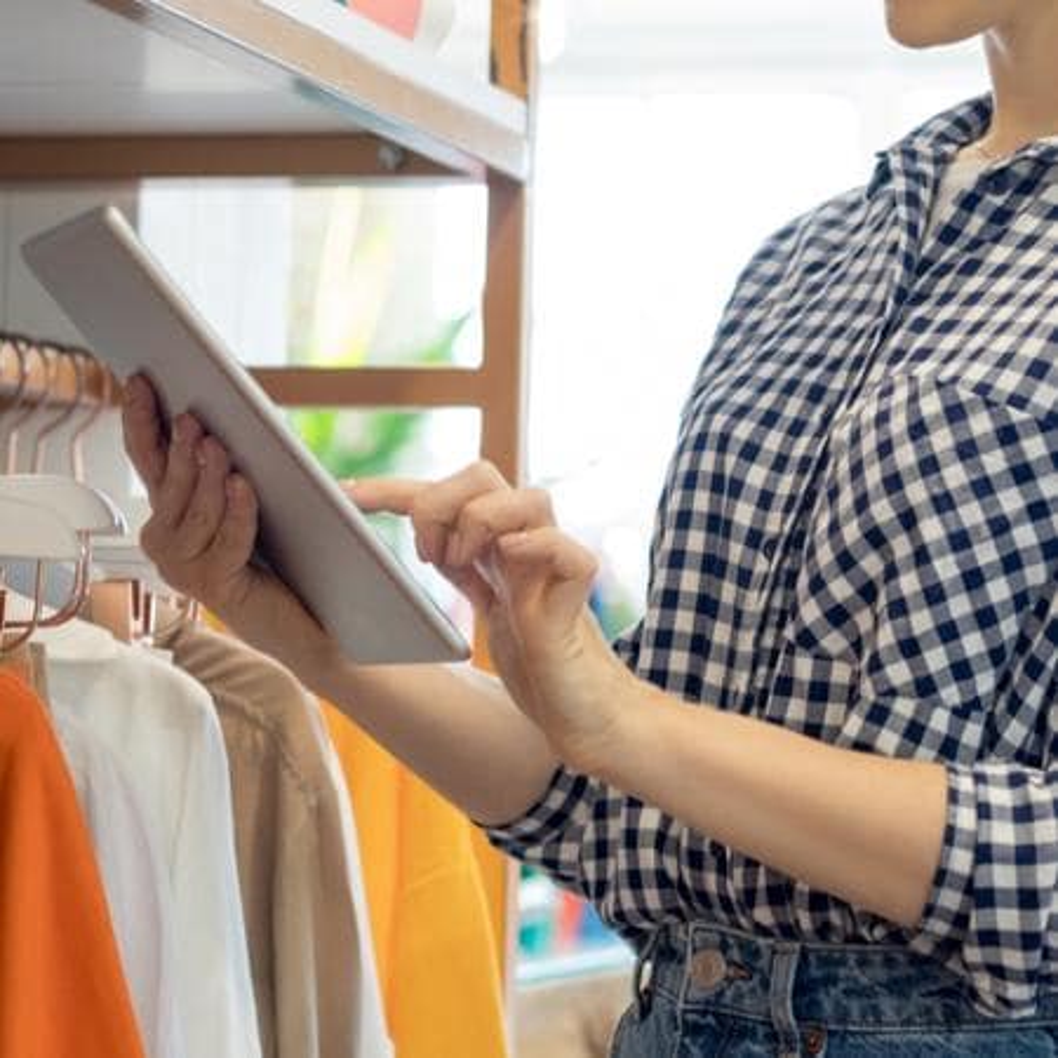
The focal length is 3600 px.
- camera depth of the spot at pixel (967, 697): 1.6 m.
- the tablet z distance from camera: 1.5 m.
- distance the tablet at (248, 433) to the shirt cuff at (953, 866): 0.4 m.
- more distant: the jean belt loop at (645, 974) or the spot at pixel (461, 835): The spot at pixel (461, 835).
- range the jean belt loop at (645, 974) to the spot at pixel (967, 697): 0.2 m.
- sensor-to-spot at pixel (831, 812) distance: 1.5 m.
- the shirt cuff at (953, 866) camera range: 1.5 m.
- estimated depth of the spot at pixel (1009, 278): 1.7 m.
